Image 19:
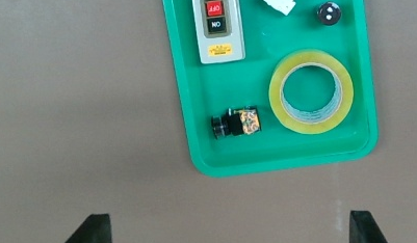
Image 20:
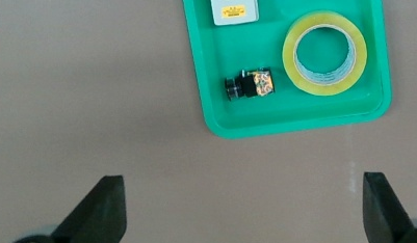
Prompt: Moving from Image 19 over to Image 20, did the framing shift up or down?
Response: Down.

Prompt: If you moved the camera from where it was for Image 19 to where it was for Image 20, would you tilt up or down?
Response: Down.

